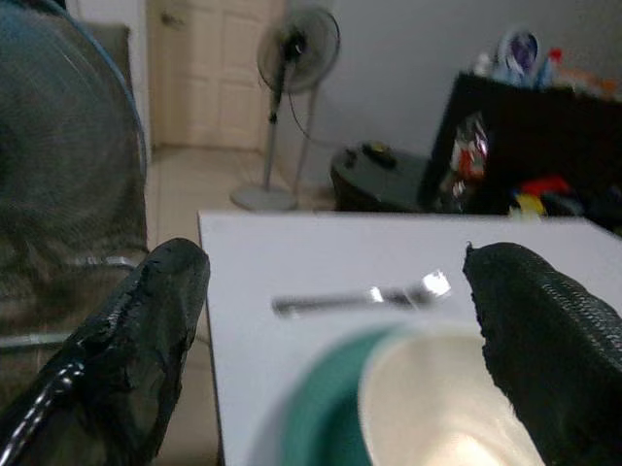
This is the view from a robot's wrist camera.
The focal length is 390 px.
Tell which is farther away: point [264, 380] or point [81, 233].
Point [81, 233]
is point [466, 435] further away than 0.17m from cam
Yes
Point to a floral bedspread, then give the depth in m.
Not found
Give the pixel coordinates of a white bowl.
[447, 409]
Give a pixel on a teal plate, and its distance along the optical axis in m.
[311, 418], 0.242m
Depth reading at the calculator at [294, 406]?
Not in this picture
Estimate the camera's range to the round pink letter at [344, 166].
Not in the image
